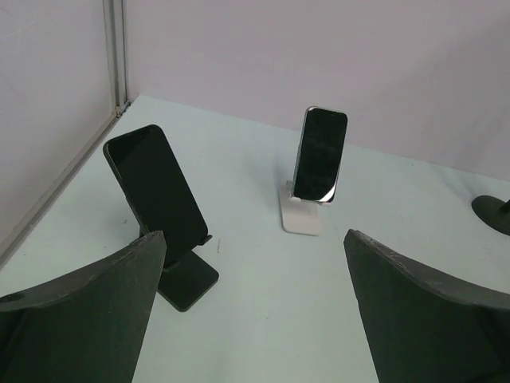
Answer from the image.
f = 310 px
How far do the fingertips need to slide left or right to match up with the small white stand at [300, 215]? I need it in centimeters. 7.6 centimeters right to line up with the small white stand at [300, 215].
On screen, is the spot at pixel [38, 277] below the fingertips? Yes.
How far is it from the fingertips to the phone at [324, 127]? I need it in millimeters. Estimated at 376 millimeters.
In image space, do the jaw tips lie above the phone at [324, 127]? No.
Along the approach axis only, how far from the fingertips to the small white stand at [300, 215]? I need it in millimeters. Close to 233 millimeters.
